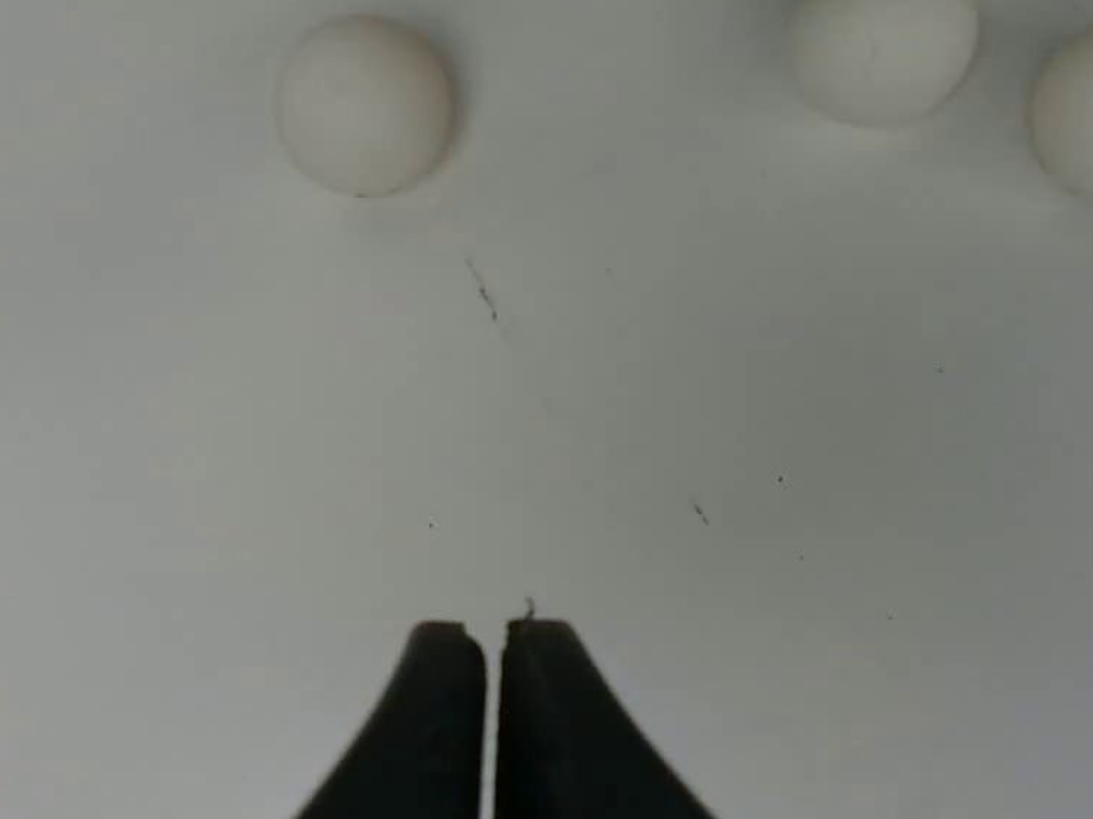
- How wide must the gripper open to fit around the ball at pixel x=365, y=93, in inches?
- 1.6 inches
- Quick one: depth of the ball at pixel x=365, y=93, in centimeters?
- 28.5 centimeters
